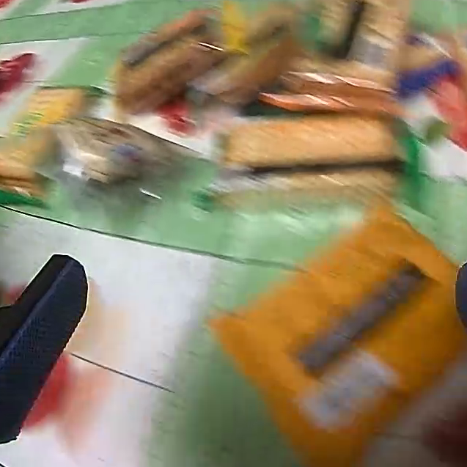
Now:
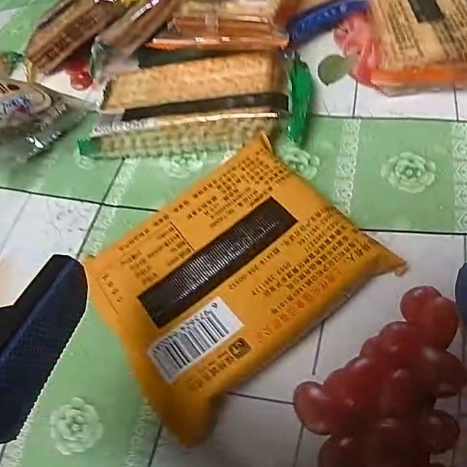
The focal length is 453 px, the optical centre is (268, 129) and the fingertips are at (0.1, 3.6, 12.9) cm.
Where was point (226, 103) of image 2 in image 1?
[347, 163]
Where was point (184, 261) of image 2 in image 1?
[329, 317]
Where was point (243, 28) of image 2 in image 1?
[358, 92]
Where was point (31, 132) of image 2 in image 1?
[140, 180]
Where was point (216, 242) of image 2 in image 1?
[359, 300]
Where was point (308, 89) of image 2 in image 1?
[414, 152]
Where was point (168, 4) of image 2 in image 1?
[274, 57]
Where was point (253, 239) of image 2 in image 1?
[394, 297]
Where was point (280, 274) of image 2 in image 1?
[420, 328]
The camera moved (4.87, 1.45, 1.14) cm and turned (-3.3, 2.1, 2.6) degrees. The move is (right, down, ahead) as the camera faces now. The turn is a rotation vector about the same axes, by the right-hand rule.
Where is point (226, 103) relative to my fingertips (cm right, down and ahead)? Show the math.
Same point in image 1: (347, 163)
Lens distortion: small
Corrected for the turn = (347, 163) rotated by (3.3, -2.1, -2.6) degrees = (331, 134)
Parallax in x = 331 - 226 = 105 px
Pixels from centre = 331 - 268 = 63 px
Depth = (focal length · move right - pixels from centre · move ahead) / parallax = (453 · 4.87 - 63 · 1.14) / 105 = (2206.11 - 71.82) / 105 = 2134.29 / 105 = 20.3 cm
Right of the camera = (x - centre x) · depth / focal length = (226 - 268) · 20.3 / 453 = -1.9 cm
Down from the camera = (y - centre y) · depth / focal length = (103 - 129) · 20.3 / 453 = -1.2 cm
From the fingertips = (right, down, depth) - fingertips = (-1.9, -1.2, 20.3) - (0.1, 3.6, 12.9) = (-2.0, -4.8, 7.4) cm
Between the fingers? no
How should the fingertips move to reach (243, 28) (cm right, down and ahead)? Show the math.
Same point in image 1: (358, 92)
Lens distortion: small
Corrected for the turn = (358, 92) rotated by (3.3, -2.1, -2.6) degrees = (339, 62)
Parallax in x = 339 - 243 = 96 px
Pixels from centre = 339 - 268 = 71 px
Depth = (focal length · move right - pixels from centre · move ahead) / parallax = (453 · 4.87 - 71 · 1.14) / 96 = (2206.11 - 80.94) / 96 = 2125.17 / 96 = 22.1 cm
Right of the camera = (x - centre x) · depth / focal length = (243 - 268) · 22.1 / 453 = -1.2 cm
Down from the camera = (y - centre y) · depth / focal length = (28 - 129) · 22.1 / 453 = -4.9 cm
From the fingertips = (right, down, depth) - fingertips = (-1.2, -4.9, 22.1) - (0.1, 3.6, 12.9) = (-1.3, -8.5, 9.2) cm
Between the fingers? no
